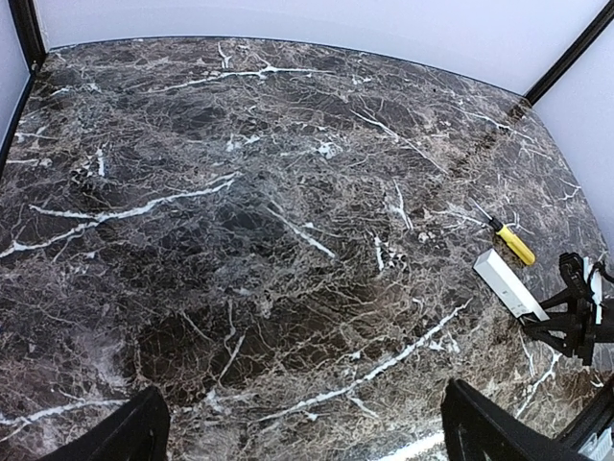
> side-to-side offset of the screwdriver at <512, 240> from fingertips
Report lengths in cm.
Right by 30.4cm
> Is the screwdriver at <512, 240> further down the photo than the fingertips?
No
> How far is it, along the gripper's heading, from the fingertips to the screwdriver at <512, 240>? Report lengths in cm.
Around 30.6cm
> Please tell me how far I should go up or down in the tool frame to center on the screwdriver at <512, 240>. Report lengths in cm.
Down by 8.9cm
